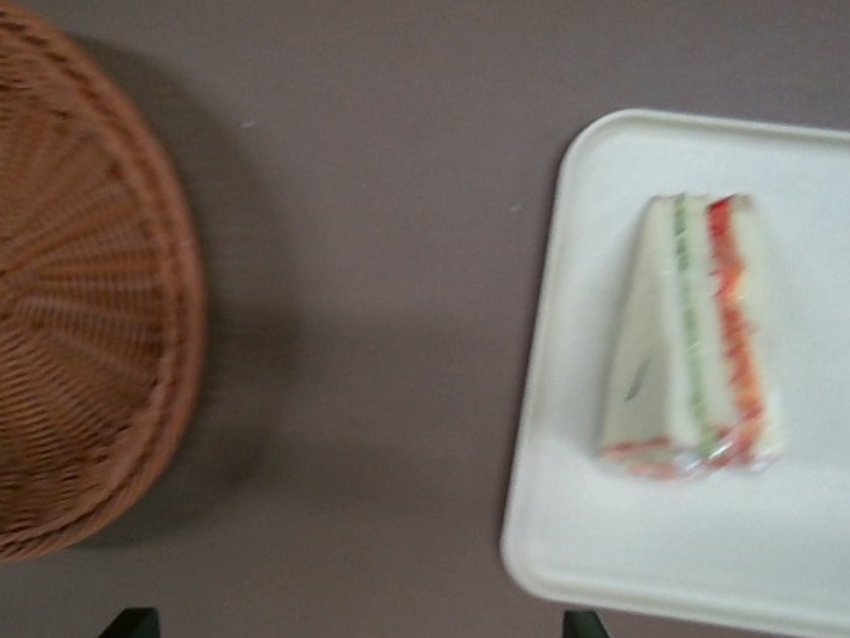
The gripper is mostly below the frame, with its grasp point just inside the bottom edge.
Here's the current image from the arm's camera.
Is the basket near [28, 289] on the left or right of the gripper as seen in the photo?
Left
